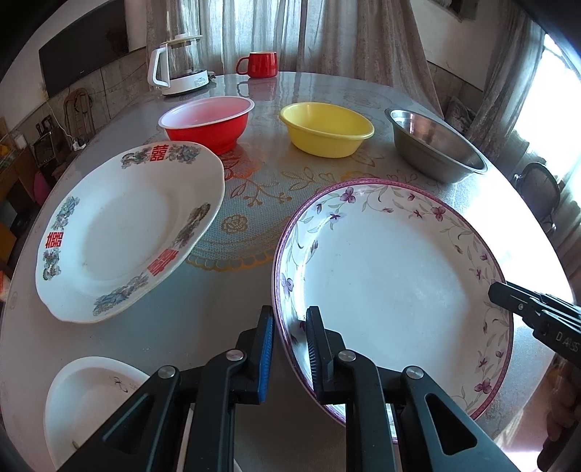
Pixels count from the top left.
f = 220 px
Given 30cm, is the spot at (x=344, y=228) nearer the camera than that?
Yes

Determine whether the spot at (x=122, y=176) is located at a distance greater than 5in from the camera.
Yes

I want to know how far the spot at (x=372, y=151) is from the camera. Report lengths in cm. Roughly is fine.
That's 27cm.

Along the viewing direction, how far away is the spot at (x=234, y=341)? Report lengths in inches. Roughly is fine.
About 5in from the camera.

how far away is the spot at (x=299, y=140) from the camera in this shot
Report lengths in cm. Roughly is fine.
That's 23cm.

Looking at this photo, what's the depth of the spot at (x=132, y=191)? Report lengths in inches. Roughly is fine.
Roughly 7in from the viewpoint.

